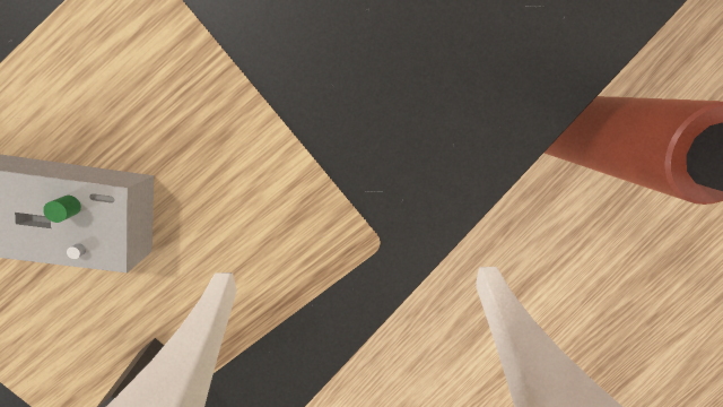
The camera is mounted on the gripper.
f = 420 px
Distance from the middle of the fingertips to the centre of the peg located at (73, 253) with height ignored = 0.226m
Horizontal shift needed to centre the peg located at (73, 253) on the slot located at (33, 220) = 0.039m
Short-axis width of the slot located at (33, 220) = 0.010m
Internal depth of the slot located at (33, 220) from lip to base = 0.011m
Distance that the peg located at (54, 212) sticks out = 0.018m
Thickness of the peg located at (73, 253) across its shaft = 0.010m
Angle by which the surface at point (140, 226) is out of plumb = 0°
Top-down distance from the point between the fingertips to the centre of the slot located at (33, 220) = 0.250m
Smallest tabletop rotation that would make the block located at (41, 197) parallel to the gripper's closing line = 10°
